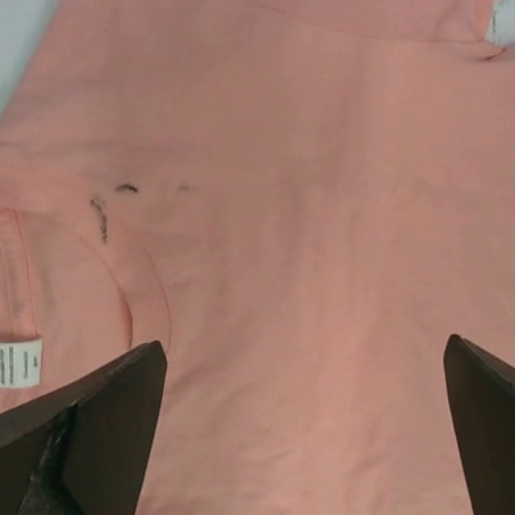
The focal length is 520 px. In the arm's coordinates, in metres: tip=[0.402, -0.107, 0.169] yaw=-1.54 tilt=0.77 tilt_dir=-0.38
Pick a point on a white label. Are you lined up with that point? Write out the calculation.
White label: at (1, 365)
Where the gripper would land if lowered straight down: (205, 275)
Offset right in the image ≈ -0.107 m
Offset up in the image ≈ -0.041 m
Image right, in the arm's axes = (cos(yaw), sin(yaw)) = (cos(-1.54), sin(-1.54)) = (0.031, -1.000)
Image up, in the arm's axes = (-sin(yaw), cos(yaw)) = (1.000, 0.031)
Move = offset right × image right + offset up × image up = -0.107 × (0.031, -1.000) + (-0.041) × (1.000, 0.031) = (-0.044, 0.106) m
Goal = tip + move = (0.402, -0.107) + (-0.044, 0.106) = (0.358, -0.001) m
Length of the move = √((-0.044)² + 0.106²) = 0.115 m
Lined up (within 0.02 m)? 0.115 ≥ 0.02, so no
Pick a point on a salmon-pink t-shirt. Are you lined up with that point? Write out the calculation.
Salmon-pink t-shirt: at (291, 176)
Where the gripper would land if lowered straight down: (205, 275)
Offset right in the image ≈ 0.052 m
Offset up in the image ≈ 0.054 m
Image right, in the arm's axes = (cos(yaw), sin(yaw)) = (cos(-1.54), sin(-1.54)) = (0.031, -1.000)
Image up, in the arm's axes = (-sin(yaw), cos(yaw)) = (1.000, 0.031)
Move = offset right × image right + offset up × image up = 0.052 × (0.031, -1.000) + 0.054 × (1.000, 0.031) = (0.056, -0.050) m
Goal = tip + move = (0.402, -0.107) + (0.056, -0.050) = (0.458, -0.157) m
Length of the move = √(0.056² + (-0.050)²) = 0.075 m
Lined up (within 0.02 m)? 0.075 ≥ 0.02, so no
